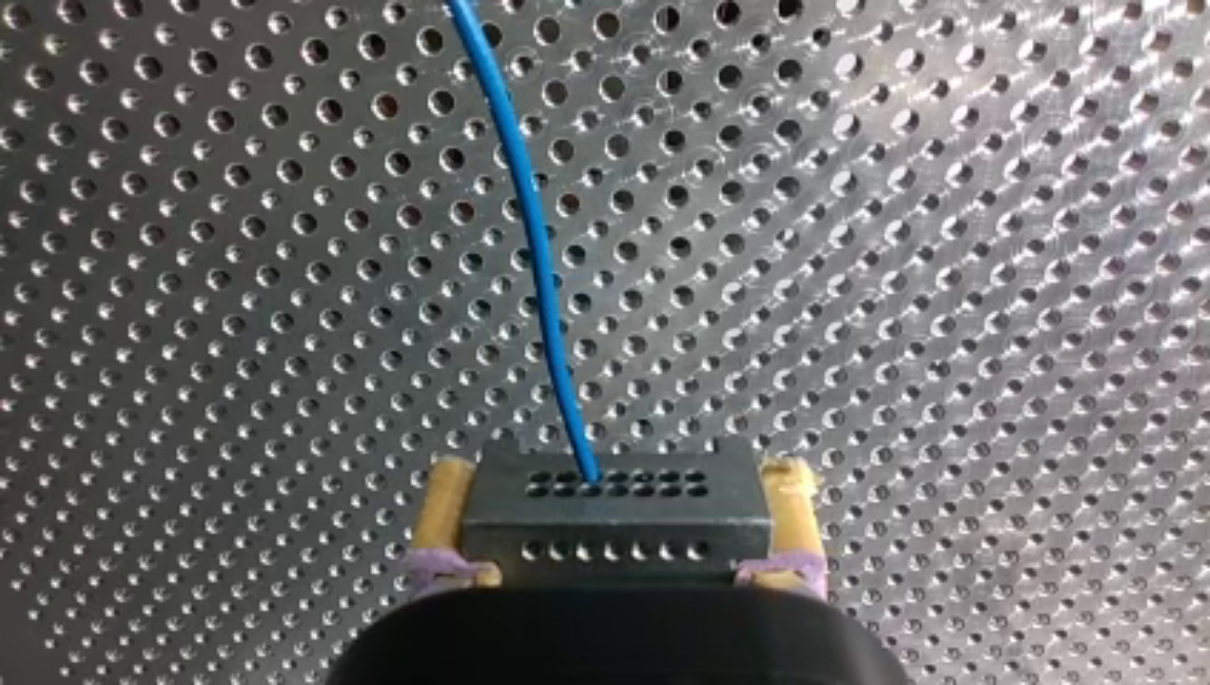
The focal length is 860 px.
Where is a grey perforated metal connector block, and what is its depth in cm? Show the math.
Position in the image: (660, 523)
Edges: (466, 512), (769, 512)
Span in pixels = 769 - 466 = 303 px
True span ≈ 4.0 cm
Distance from the camera = focal length * true span / span in pixels = 860 * 4.0 / 303 = 11.4 cm
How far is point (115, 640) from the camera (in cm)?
43.4
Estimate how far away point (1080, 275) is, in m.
0.322
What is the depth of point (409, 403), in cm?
36.3
